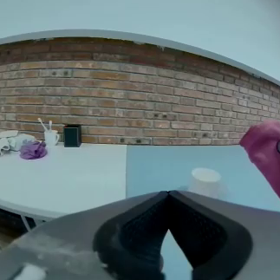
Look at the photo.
What's the z-distance of the mug @ (206, 180) from the camera in centimetres?
29.6 cm
Please tell me the depth of the surface at (268, 85) as seen from the camera. Report lengths in centimetres.
80.1 cm
How much distance separates the camera from the surface at (214, 68) in centimetres?
75.1 cm
distance from camera to the cloth @ (267, 152) in centimetres?
16.9 cm
Find the distance between the mug @ (206, 180) and the cloth @ (267, 152). Report lengths in centimetres.
16.0 cm
the depth at the surface at (140, 117) in centimetres?
81.2 cm
Depth to the surface at (248, 142), please. Report lengths in centimetres.
19.2 cm
In this picture, how far from the camera is the surface at (132, 55) in centimetres?
70.6 cm
